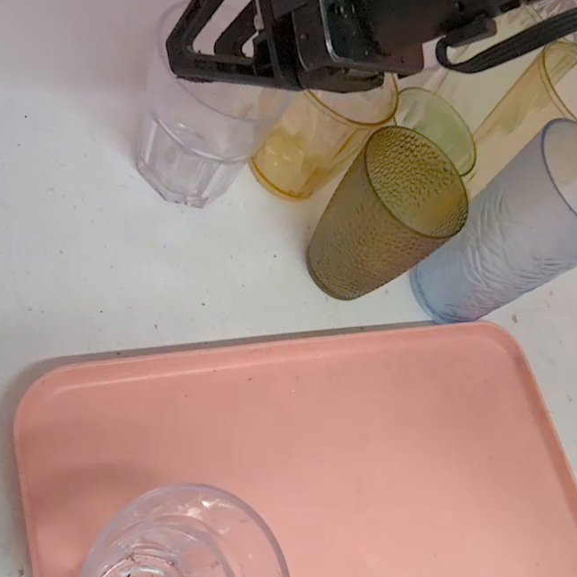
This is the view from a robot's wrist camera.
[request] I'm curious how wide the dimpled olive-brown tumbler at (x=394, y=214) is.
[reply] 70 mm
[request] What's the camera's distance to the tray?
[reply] 397 mm
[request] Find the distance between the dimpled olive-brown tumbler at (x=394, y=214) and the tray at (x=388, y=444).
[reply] 141 mm
